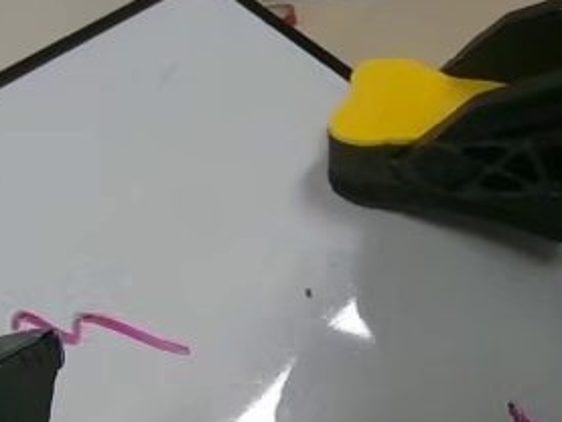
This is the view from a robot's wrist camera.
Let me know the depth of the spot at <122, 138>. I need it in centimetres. 20.9 cm
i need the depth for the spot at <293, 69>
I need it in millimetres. 238 mm
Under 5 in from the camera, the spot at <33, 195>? nope
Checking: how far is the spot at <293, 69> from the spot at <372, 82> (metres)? 0.039 m
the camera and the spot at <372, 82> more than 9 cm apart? yep
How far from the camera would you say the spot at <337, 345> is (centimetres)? 18.2 cm
